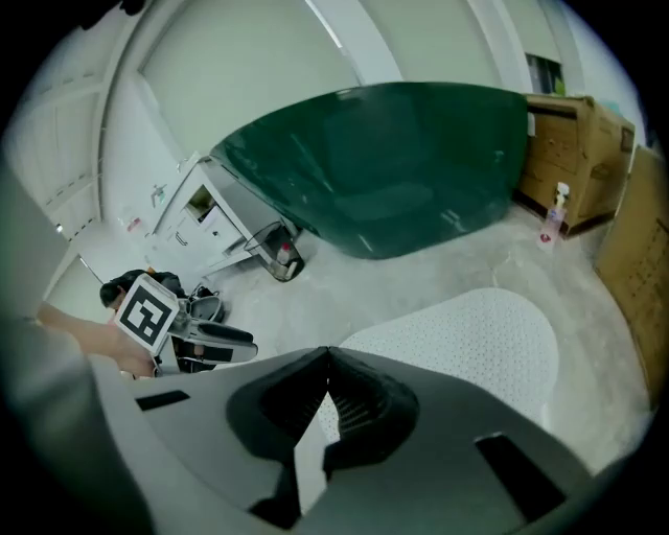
Does the gap between the lens and pixel (446, 186) exceed 30 cm? Answer yes or no. Yes.
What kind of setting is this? An indoor room with a pale floor
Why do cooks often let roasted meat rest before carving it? Resting helps the meat keep more of its juices when it is cut.
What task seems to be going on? A gripper seems to be working near a large, glossy dark green panel.
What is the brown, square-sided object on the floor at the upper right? A cardboard box
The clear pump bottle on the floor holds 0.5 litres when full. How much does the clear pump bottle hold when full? 0.5 litres
Tell me how far into the scene the mat at pixel (470, 334) sits, measured from the camera. Reply in plain English. 30.4 cm or so.
